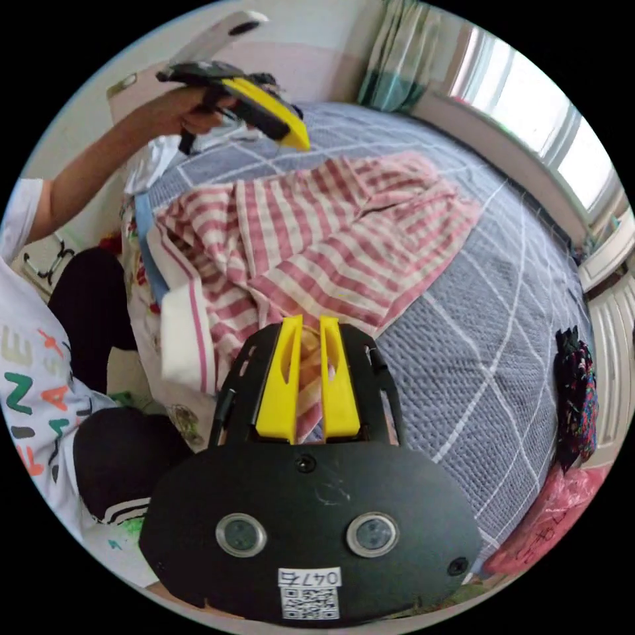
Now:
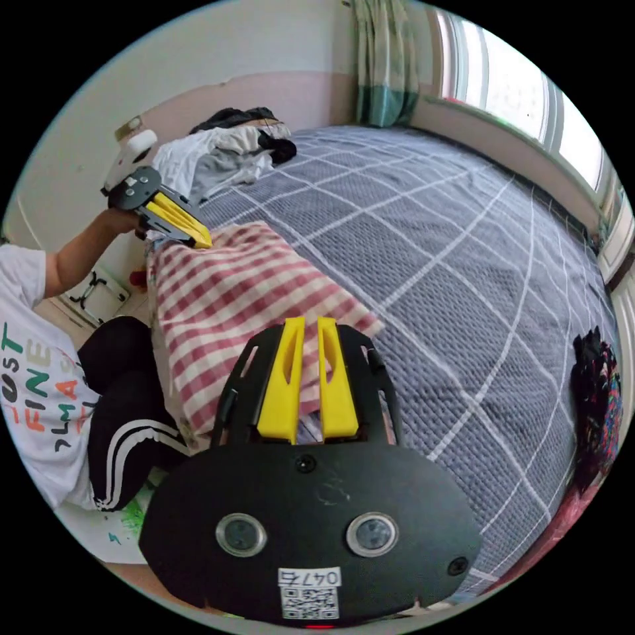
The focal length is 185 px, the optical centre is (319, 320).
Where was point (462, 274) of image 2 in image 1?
[472, 259]
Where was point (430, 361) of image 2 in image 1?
[456, 334]
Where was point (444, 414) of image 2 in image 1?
[469, 385]
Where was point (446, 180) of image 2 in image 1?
[448, 171]
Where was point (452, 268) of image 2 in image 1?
[465, 252]
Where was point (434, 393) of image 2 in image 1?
[461, 364]
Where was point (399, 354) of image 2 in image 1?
[432, 325]
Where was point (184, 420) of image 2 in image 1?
[179, 412]
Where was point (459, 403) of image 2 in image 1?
[478, 374]
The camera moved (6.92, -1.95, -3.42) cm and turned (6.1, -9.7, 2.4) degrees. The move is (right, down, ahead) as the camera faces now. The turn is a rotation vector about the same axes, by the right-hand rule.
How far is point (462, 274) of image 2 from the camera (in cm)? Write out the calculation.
Same point in image 1: (472, 259)
Lens distortion: too large to triangulate
Depth ~ 24.7 cm
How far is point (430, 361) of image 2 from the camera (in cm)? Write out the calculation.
Same point in image 1: (456, 334)
Lens distortion: too large to triangulate
Depth ~ 19.2 cm
